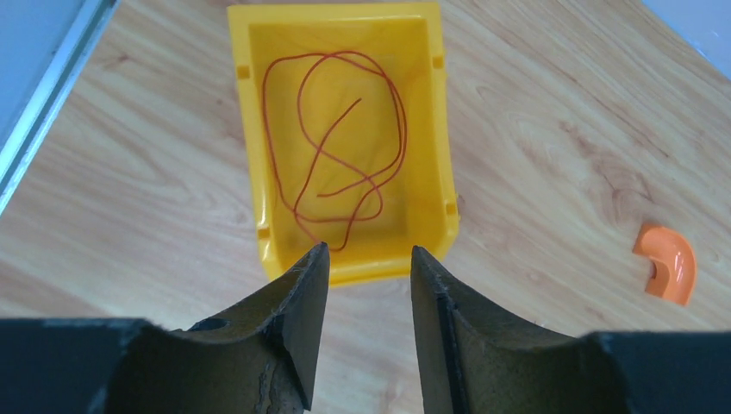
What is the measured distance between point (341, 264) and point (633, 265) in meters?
0.293

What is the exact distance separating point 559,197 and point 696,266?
0.180m

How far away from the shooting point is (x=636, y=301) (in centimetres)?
36.5

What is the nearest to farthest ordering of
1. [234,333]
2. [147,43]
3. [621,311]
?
[234,333]
[147,43]
[621,311]

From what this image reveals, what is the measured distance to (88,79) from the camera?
0.253 metres

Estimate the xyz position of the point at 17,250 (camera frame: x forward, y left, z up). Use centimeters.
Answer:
(25.8, 24.8, -2.8)

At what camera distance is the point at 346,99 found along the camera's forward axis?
28.6 centimetres

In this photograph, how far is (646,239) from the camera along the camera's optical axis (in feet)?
1.140

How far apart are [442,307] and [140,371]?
68mm

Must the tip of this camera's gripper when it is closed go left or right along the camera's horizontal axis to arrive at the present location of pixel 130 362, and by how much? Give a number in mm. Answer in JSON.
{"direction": "left", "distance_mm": 20}

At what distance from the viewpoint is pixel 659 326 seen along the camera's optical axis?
37.5cm

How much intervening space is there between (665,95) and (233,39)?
1.238 ft

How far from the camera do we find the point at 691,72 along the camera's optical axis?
346mm

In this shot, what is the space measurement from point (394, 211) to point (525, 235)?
0.408 ft

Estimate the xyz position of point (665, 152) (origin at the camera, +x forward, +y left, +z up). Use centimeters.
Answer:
(35.2, -28.0, 5.6)

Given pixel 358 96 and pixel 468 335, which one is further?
pixel 358 96

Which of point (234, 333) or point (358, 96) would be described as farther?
point (358, 96)

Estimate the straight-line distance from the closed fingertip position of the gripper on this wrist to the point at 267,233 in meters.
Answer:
0.085

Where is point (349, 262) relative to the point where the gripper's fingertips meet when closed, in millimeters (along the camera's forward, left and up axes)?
(113, 15, -19)

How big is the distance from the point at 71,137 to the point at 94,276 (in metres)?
0.100

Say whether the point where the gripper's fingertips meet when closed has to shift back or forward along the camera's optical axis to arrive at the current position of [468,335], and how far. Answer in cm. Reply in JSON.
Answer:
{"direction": "back", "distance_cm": 8.1}

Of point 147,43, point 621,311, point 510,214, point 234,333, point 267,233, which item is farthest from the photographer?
point 621,311

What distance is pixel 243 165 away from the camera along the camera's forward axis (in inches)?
11.01

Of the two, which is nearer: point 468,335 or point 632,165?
point 468,335

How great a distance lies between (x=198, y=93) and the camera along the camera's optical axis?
0.268 m

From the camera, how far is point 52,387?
3.1 cm

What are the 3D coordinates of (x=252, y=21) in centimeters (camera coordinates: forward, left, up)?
(19.8, 6.4, 10.1)
